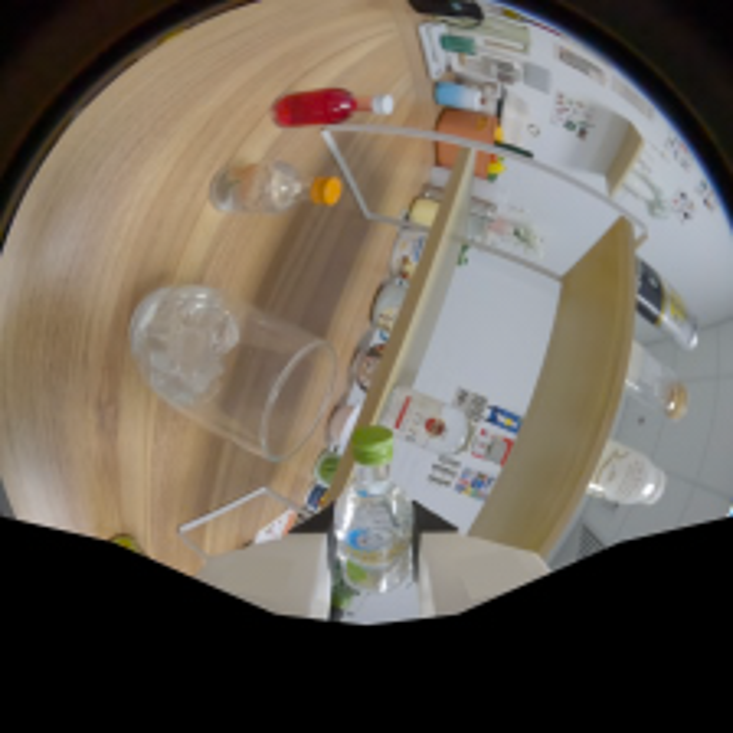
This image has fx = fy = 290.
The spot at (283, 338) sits 0.115m from the camera.
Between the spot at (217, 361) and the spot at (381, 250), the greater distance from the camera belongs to the spot at (381, 250).
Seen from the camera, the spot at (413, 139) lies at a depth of 0.435m.
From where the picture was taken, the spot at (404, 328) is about 0.185m away.
